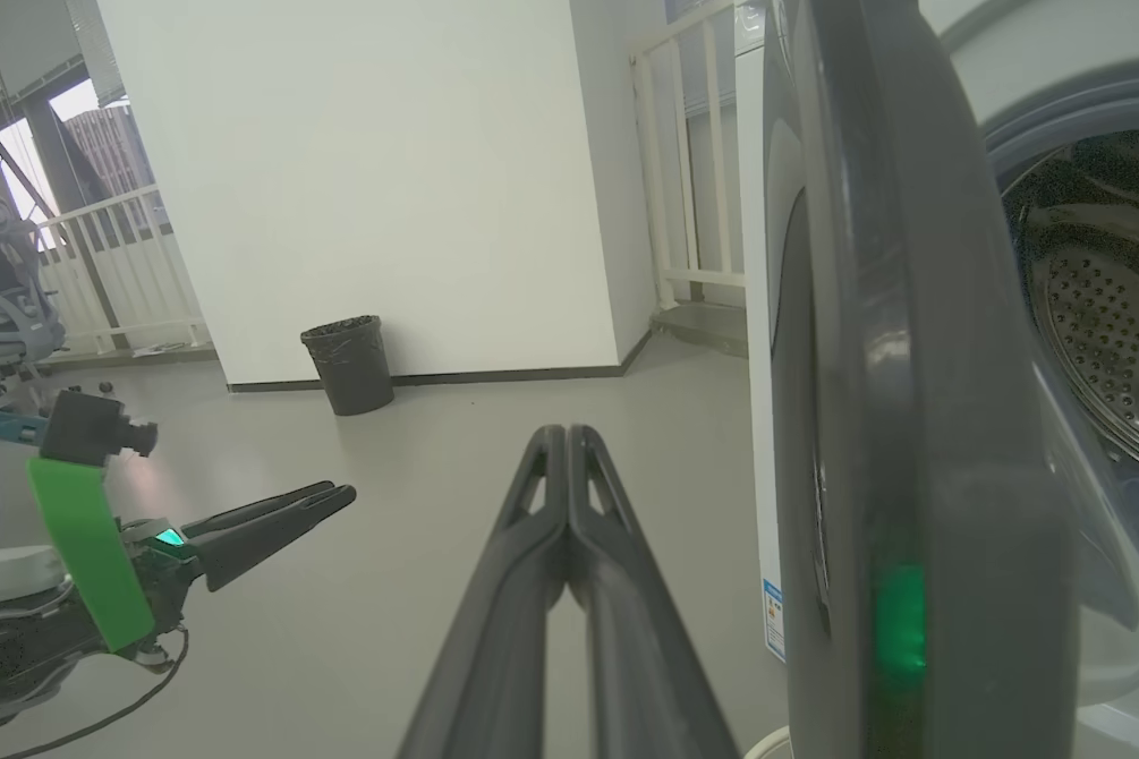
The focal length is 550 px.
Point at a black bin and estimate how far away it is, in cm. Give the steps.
Position in the image: (347, 363)
Edges: (319, 375), (386, 357)
Size in the image = sqrt((386 - 319)^2 + (375 - 357)^2) = 69 px
Physical size: about 21.7 cm
Depth = focal length * physical size / size in the image = 550 * 21.7 / 69 = 173.0 cm
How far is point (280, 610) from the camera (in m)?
0.937
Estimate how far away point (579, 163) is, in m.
1.598
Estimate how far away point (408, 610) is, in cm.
88.5
